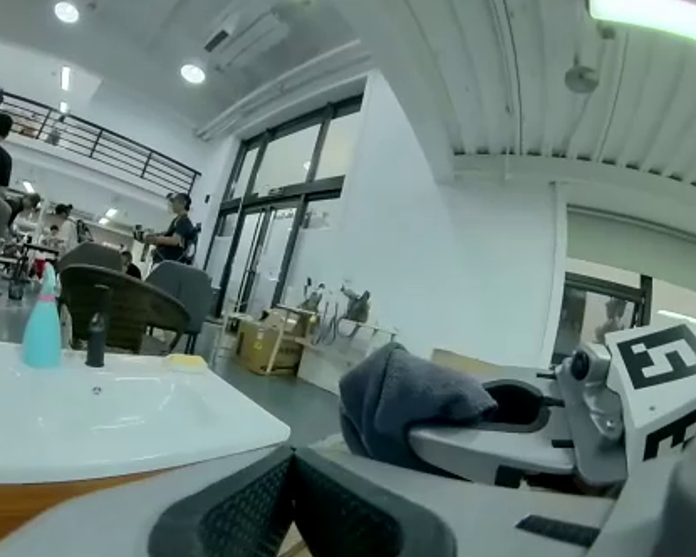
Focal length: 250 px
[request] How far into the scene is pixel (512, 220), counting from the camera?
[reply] 2.27 m.
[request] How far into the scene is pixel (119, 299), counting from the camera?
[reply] 0.58 m.
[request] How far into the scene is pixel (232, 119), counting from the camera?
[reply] 4.99 m.
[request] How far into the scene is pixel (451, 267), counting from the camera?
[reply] 2.44 m.
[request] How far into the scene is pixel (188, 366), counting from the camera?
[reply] 0.52 m.
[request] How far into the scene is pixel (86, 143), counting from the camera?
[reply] 3.23 m.
